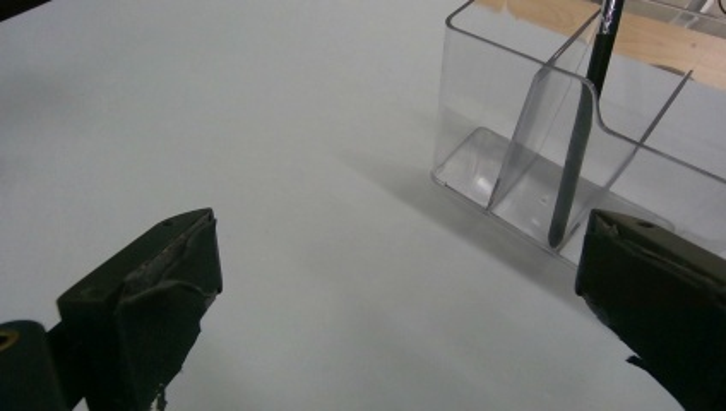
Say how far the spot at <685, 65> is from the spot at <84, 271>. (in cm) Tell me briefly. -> 46.0 cm
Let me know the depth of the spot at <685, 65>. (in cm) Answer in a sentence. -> I'd estimate 30.0 cm.
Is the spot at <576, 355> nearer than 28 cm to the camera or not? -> yes
